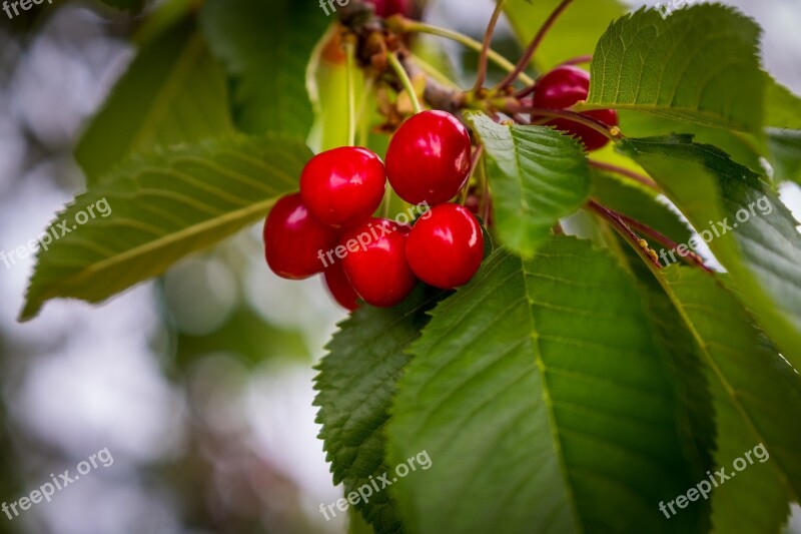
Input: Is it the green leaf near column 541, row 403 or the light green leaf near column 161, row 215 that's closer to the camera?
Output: green leaf
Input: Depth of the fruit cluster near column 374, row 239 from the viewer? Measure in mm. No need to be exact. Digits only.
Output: 215
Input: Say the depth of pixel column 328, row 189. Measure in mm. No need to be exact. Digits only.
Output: 213
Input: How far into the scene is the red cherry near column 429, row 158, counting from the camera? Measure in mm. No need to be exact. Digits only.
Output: 204
